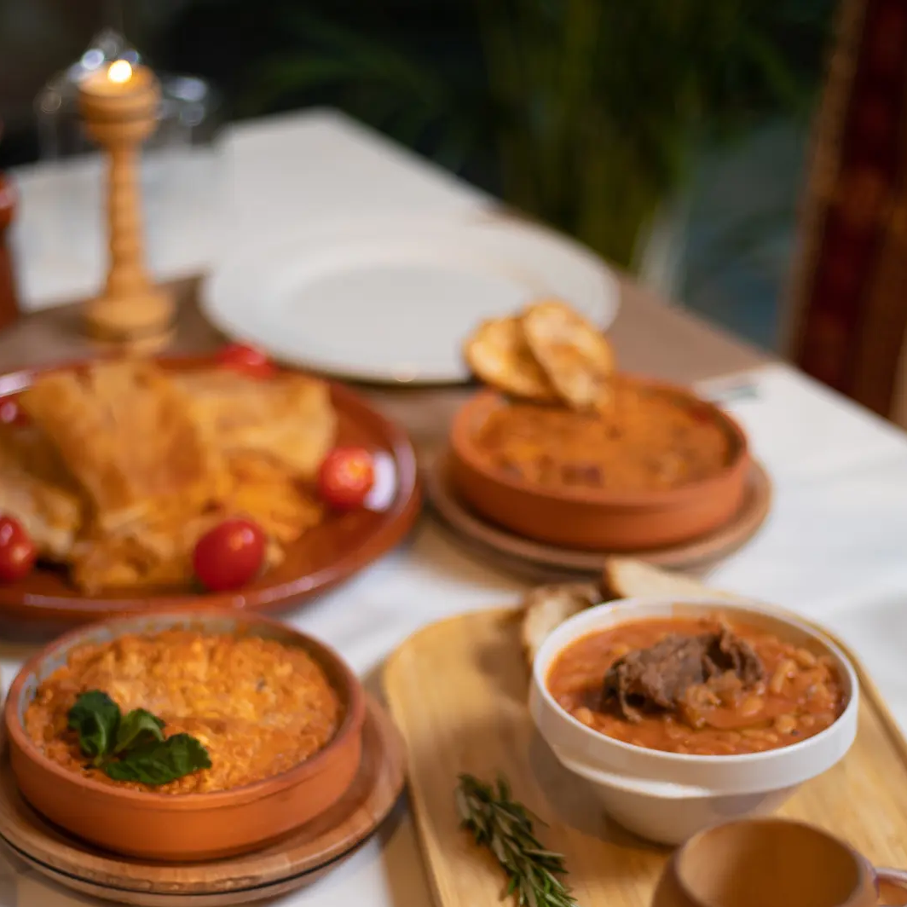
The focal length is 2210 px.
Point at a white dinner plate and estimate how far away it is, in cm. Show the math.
Pixel: (395, 291)
Opposite edges: (204, 309), (614, 275)
Size in the image = sqrt((614 - 204)^2 + (309 - 275)^2) = 411 px
True size: about 27.6 cm
Distance from the camera = focal length * true size / size in the image = 2210 * 27.6 / 411 = 148.4 cm
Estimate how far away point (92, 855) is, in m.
0.912
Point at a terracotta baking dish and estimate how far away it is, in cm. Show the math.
Pixel: (197, 811)
Opposite edges: (10, 762), (358, 757)
Size in the image = sqrt((358 - 10)^2 + (762 - 757)^2) = 348 px
True size: about 14.4 cm
Distance from the camera = focal length * true size / size in the image = 2210 * 14.4 / 348 = 91.4 cm
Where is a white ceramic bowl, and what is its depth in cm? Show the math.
Pixel: (685, 777)
Opposite edges: (537, 726), (852, 742)
Size in the image = sqrt((852 - 537)^2 + (742 - 726)^2) = 315 px
True size: about 12.9 cm
Distance from the camera = focal length * true size / size in the image = 2210 * 12.9 / 315 = 90.5 cm
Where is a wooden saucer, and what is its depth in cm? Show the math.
Pixel: (211, 874)
Opposite edges: (20, 854), (391, 808)
Size in the image = sqrt((391 - 20)^2 + (854 - 808)^2) = 374 px
True size: about 15.6 cm
Distance from the camera = focal length * true size / size in the image = 2210 * 15.6 / 374 = 92.2 cm
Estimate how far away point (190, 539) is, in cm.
112.0
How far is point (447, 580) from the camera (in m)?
1.167
